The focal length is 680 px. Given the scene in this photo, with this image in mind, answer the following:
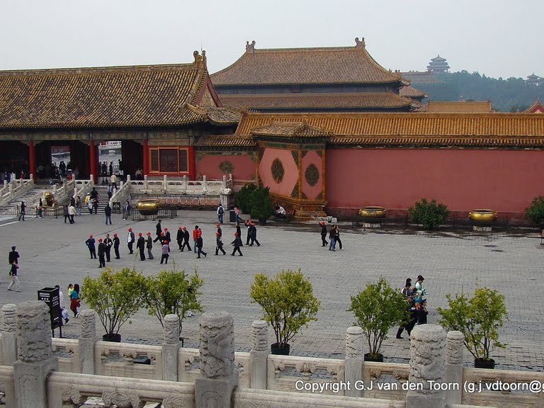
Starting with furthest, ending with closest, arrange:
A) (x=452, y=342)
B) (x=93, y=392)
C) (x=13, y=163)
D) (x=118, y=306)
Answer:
(x=13, y=163), (x=118, y=306), (x=452, y=342), (x=93, y=392)

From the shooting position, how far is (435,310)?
1717cm

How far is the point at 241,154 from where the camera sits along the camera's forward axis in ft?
119

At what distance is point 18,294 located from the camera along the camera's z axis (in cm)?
1923

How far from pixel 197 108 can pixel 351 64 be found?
73.7 ft

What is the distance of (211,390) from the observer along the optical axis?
7.15 metres

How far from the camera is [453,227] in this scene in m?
30.8

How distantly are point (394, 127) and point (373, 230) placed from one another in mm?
5733

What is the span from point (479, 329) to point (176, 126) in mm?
26608

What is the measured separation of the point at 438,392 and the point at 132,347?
6501 mm

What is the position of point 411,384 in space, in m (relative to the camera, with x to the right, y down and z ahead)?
(1.37, 1.78, 6.74)

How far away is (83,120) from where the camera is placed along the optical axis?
125 feet

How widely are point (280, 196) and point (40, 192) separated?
13406mm

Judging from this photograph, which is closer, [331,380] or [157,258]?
[331,380]

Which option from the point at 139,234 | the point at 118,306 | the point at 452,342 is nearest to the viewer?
the point at 452,342

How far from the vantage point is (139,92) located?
39.9 m

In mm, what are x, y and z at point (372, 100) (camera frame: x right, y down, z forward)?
(8012, -8239, 54088)

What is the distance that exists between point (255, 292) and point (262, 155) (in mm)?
22383

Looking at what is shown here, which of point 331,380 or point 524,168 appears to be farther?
point 524,168

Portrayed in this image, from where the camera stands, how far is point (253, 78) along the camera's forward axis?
2227 inches

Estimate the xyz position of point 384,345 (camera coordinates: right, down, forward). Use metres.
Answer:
(2.41, 3.04, 14.64)

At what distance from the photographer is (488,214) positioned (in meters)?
29.8

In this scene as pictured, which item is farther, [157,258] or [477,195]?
[477,195]
